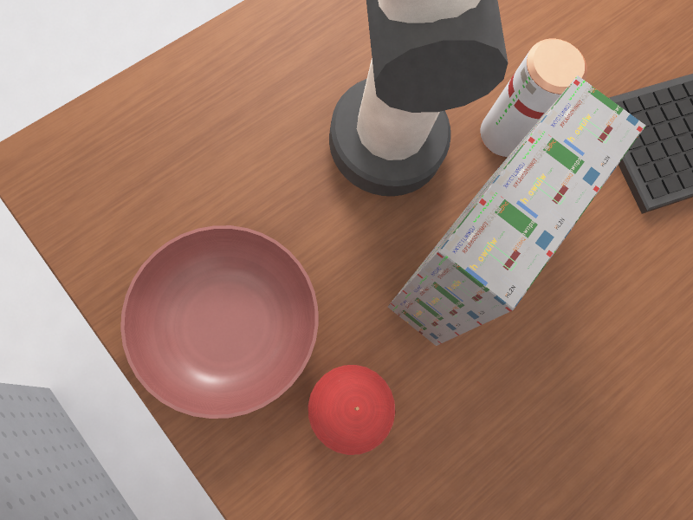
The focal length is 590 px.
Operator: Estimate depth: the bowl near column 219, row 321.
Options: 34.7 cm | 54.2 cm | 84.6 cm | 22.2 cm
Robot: 54.2 cm
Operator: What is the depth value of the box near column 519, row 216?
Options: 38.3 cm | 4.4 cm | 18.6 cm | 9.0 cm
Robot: 38.3 cm
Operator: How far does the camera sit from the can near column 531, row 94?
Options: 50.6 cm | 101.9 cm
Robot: 50.6 cm
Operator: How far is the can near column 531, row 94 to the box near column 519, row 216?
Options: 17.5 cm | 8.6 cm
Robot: 17.5 cm
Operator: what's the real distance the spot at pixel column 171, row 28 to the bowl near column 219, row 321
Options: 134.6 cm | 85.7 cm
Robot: 134.6 cm
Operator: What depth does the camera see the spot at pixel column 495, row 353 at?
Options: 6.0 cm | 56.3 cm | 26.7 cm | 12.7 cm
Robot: 56.3 cm
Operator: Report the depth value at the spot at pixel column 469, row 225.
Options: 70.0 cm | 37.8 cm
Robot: 37.8 cm
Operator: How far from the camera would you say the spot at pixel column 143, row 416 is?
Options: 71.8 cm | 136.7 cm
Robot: 136.7 cm
